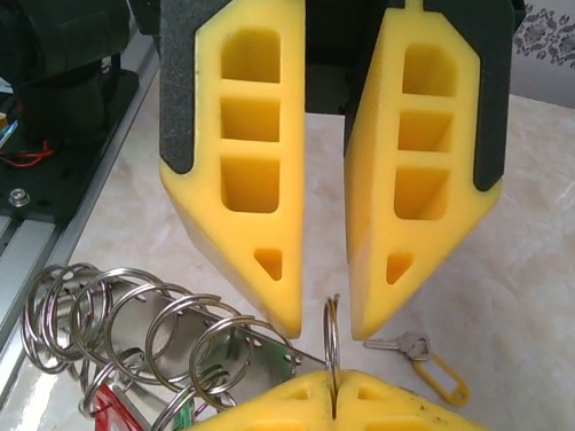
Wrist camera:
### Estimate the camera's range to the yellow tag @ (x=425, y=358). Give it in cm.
about 33.9 cm

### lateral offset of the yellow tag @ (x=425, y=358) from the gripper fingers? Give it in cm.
right by 6.9 cm

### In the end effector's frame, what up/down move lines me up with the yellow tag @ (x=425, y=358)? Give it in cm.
down by 16.5 cm

